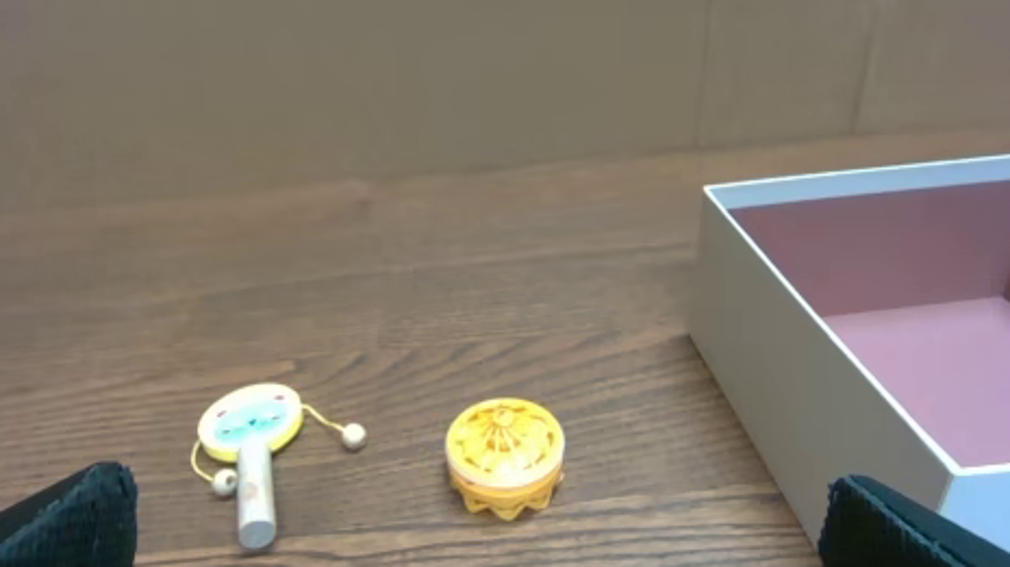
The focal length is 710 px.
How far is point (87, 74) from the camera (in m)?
0.56
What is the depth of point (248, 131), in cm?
59.1
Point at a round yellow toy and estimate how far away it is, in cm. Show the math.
Location: (505, 444)
Opposite edges: (505, 398), (505, 518)
Span in the image = 518 - 398 = 120 px
Real span ~ 5.3 cm
Distance = focal length * real span / span in the image = 710 * 5.3 / 120 = 31.4 cm
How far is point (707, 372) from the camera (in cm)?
36.9
